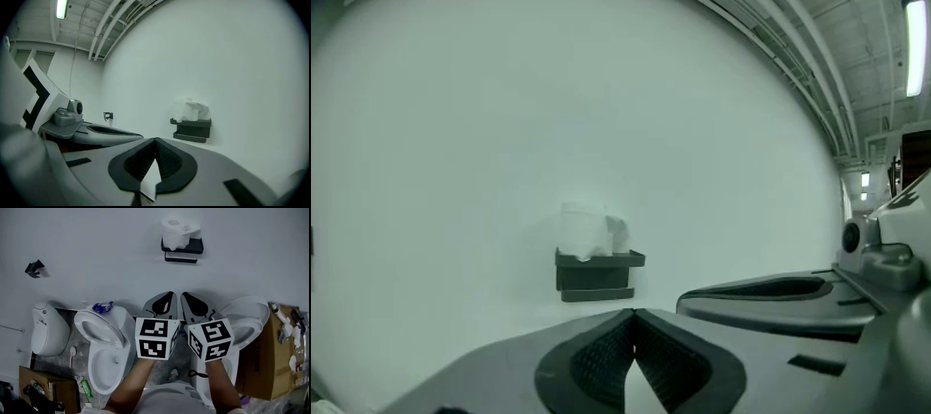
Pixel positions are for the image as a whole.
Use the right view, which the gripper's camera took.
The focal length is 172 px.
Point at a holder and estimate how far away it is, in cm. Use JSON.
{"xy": [597, 276], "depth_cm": 38.4}
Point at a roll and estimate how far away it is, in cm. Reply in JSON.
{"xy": [589, 230], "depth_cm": 28.5}
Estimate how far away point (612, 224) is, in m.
0.337
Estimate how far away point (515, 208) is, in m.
0.330
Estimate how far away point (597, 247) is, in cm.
29.4
